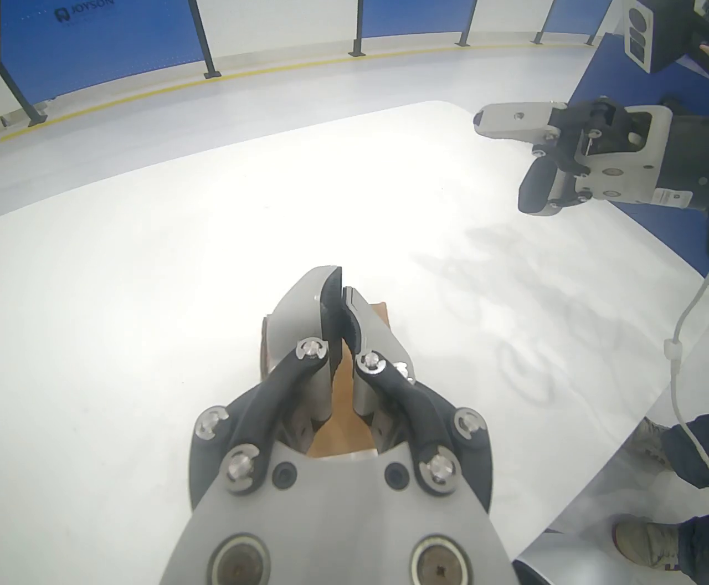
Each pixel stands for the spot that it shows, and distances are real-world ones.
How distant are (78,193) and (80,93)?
9.024ft

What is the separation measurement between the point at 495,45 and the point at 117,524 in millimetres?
4700

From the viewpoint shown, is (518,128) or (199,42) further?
(199,42)

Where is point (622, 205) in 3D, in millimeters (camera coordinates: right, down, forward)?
(444, -138, 390)

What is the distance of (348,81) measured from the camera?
2.249 meters

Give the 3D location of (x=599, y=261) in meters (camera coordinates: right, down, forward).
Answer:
(0.321, -0.039, 0.316)

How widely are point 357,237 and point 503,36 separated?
4.424m

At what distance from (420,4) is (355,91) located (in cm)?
135.5

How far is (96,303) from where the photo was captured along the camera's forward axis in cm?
27.7

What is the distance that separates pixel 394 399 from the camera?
76 millimetres

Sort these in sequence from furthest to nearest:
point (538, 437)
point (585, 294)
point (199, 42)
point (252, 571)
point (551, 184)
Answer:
1. point (199, 42)
2. point (585, 294)
3. point (551, 184)
4. point (538, 437)
5. point (252, 571)

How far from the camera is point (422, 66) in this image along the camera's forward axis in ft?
8.185

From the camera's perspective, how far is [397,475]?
6.0 cm

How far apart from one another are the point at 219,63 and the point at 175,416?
3071 millimetres

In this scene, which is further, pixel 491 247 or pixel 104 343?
pixel 491 247

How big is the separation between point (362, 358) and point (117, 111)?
2.930 m

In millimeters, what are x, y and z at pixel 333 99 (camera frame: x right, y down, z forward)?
(-81, -1514, 2037)

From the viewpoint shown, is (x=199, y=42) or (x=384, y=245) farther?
(x=199, y=42)

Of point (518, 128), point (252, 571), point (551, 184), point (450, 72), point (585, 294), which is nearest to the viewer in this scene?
point (252, 571)

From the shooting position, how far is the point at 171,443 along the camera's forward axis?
0.200 meters

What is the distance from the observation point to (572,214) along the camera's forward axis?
364 millimetres

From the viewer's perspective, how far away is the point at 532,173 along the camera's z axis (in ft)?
0.861

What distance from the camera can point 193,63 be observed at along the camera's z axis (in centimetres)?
211.2
